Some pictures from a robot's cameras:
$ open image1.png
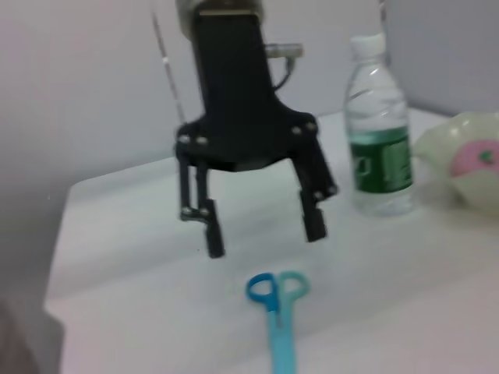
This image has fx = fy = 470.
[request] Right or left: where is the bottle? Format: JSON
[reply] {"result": "right"}
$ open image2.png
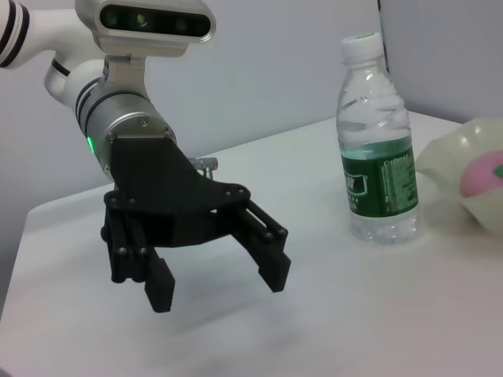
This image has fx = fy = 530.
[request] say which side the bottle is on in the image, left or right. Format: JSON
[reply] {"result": "right"}
